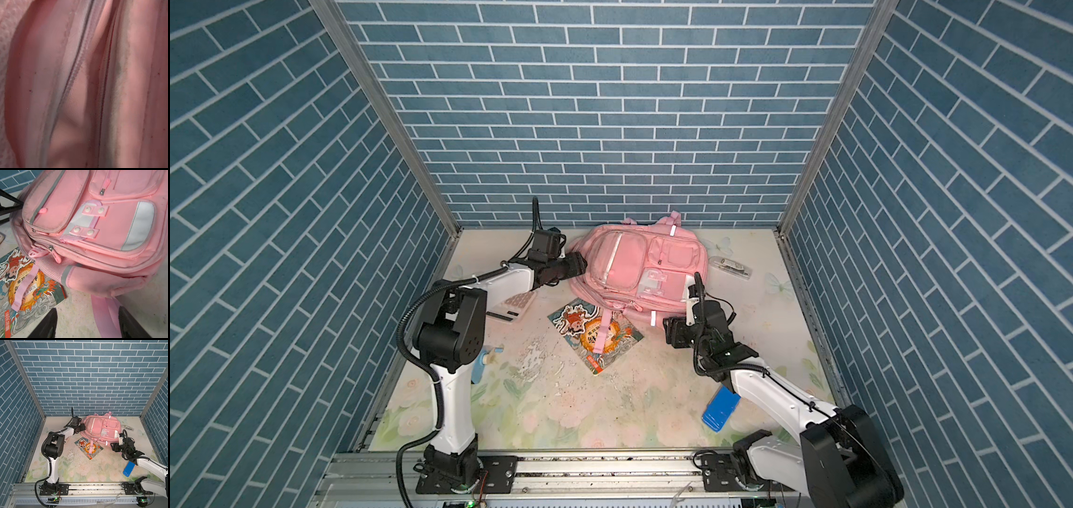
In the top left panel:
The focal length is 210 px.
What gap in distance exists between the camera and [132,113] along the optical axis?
12.1 cm

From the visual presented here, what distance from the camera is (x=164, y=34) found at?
143 mm

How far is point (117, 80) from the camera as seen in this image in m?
0.120

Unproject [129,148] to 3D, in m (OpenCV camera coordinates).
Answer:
(0.024, 0.033, 0.116)

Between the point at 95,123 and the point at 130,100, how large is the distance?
0.076 ft

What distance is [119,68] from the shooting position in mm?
122

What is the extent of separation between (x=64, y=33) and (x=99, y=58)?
0.129 ft

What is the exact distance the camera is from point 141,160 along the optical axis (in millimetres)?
118

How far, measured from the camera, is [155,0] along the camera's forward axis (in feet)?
0.489

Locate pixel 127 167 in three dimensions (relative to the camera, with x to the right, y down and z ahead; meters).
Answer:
(0.023, 0.041, 0.114)

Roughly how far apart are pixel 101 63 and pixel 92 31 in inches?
1.16

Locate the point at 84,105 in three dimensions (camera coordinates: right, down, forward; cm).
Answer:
(0.0, 1.1, 11.8)

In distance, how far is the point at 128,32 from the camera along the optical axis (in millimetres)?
130

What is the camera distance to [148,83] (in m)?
0.130

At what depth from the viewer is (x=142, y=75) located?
129mm
